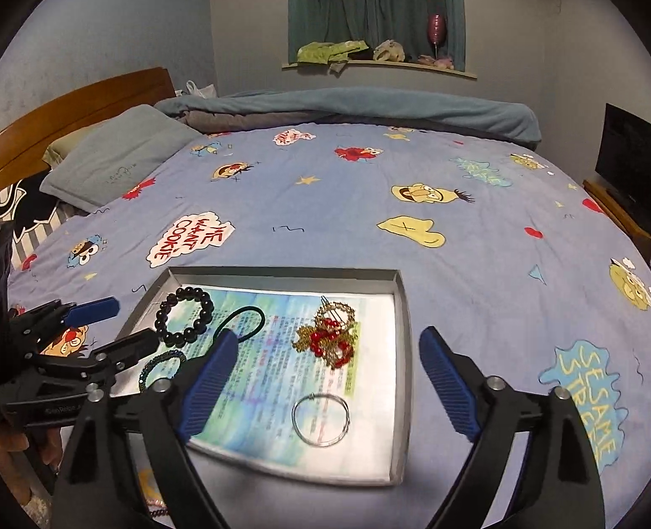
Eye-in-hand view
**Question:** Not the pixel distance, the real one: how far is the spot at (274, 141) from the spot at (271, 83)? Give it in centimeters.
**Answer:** 157.9 centimeters

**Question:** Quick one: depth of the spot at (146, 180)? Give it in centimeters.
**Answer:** 64.6 centimeters

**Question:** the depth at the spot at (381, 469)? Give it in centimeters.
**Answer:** 13.9 centimeters

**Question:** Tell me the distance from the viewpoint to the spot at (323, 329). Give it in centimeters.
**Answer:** 24.4 centimeters

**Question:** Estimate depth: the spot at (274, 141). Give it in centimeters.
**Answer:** 78.7 centimeters

